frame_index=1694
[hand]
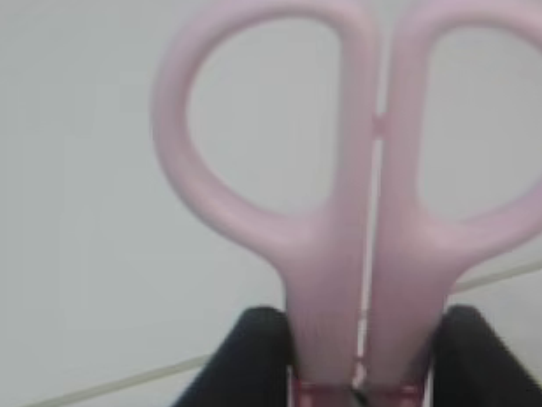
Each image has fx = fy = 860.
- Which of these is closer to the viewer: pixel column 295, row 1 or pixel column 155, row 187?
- pixel column 295, row 1
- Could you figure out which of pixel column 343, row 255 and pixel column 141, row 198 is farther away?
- pixel column 141, row 198
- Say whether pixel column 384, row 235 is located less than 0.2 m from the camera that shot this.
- yes
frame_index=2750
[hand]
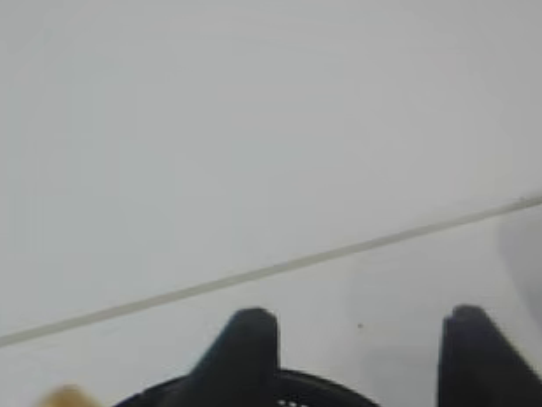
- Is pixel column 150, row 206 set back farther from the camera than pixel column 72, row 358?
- yes
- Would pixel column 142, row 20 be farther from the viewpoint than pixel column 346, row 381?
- yes
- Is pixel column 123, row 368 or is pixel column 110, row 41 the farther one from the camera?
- pixel column 110, row 41
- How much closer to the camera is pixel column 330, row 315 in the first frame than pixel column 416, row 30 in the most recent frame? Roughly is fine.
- 0.37 m
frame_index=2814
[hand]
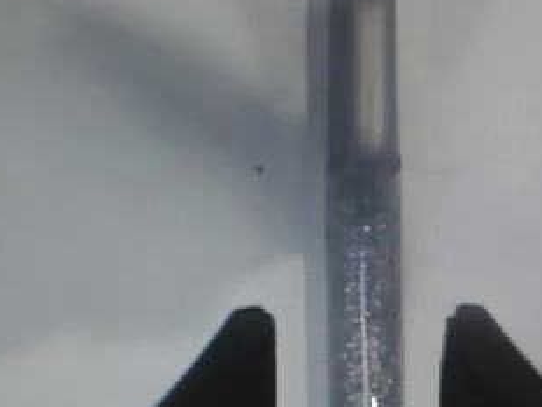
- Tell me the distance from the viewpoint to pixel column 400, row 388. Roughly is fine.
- 0.17 m
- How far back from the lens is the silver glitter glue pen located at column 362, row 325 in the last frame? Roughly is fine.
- 0.17 m
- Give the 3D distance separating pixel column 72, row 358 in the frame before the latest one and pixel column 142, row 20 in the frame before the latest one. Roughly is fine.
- 0.23 m
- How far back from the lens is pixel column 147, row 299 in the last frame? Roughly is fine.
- 0.17 m
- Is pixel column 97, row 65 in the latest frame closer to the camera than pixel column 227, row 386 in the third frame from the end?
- no
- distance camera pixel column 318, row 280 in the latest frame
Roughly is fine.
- 0.17 m
